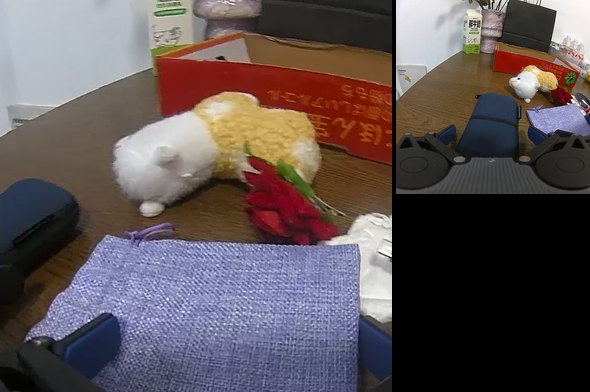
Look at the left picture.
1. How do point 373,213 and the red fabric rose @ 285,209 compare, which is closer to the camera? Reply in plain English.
Closer: the red fabric rose @ 285,209
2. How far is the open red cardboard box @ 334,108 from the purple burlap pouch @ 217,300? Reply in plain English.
Roughly 7.9 in in a straight line.
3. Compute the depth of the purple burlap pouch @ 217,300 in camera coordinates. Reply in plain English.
Looks like 6.0 in.
